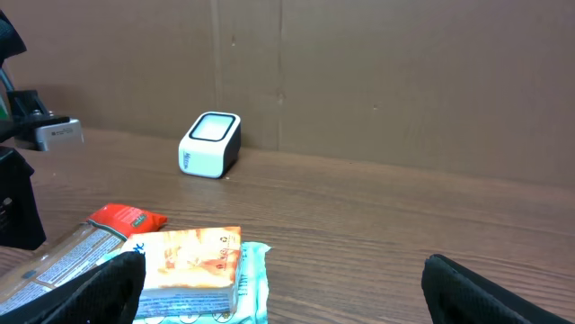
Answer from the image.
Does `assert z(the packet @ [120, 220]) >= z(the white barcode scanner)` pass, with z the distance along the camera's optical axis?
no

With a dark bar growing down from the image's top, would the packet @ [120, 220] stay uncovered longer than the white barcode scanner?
yes

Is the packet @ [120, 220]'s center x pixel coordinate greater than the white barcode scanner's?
no

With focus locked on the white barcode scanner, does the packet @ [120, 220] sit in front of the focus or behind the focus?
in front of the focus

